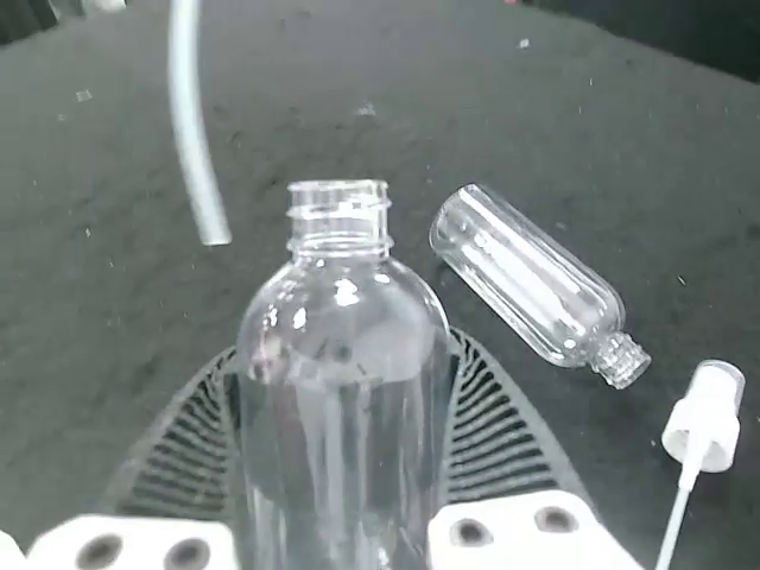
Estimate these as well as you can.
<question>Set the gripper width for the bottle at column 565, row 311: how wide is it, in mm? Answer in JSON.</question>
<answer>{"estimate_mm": 41}</answer>
